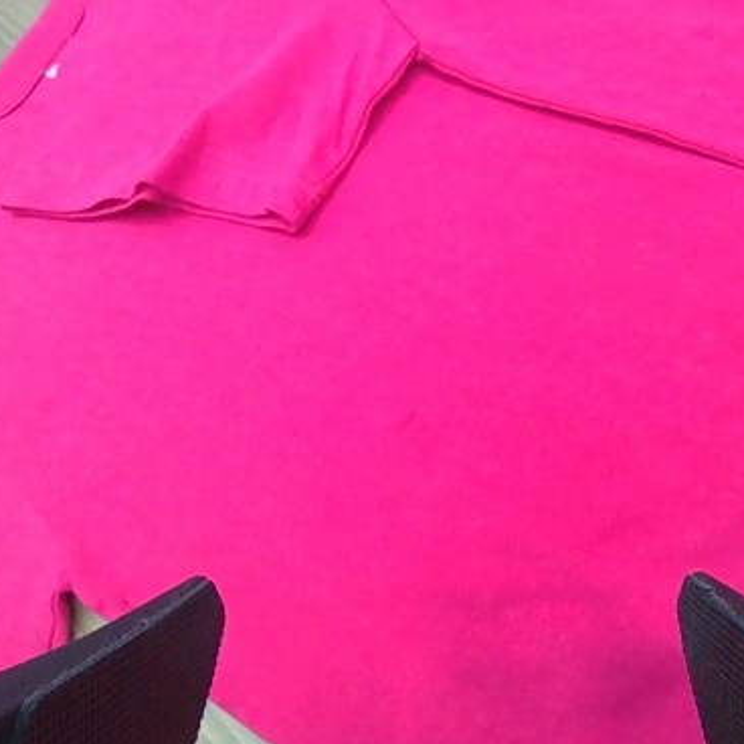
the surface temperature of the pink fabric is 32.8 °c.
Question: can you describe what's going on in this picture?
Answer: bright pink short-sleeved clothing is laid out over a greyish surface, filling most of the view. a sleeve and some seams show near the top. two dark, textured gripper fingers poke in from the bottom corners.

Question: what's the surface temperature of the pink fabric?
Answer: 32.8 °c

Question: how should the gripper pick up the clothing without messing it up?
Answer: pinch it gently by an edge or seam and lift slowly so it doesn't bunch up or snag.

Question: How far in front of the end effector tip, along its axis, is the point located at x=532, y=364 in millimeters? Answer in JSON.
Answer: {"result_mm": 148}

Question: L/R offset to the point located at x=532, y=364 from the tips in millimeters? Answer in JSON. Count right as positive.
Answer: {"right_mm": 28}

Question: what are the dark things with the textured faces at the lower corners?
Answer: they look like the fingers of the gripper.

